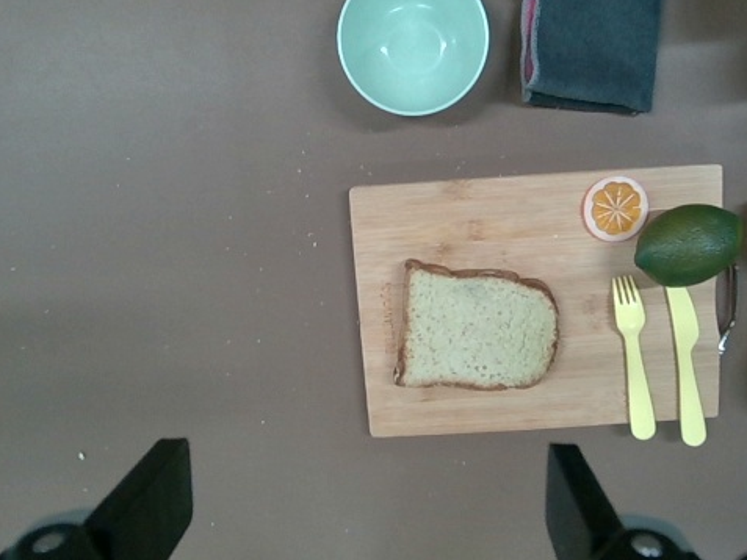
[INFO] TCP correction for the thin orange slice: 7.5 inches to the right and 1.7 inches up
[INFO] lateral correction for the bread: 2.9 inches to the right
[INFO] the yellow plastic fork fingertip range: 17.0 inches
[INFO] the cutting board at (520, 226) forward distance from tips along the approach axis: 15.0 inches
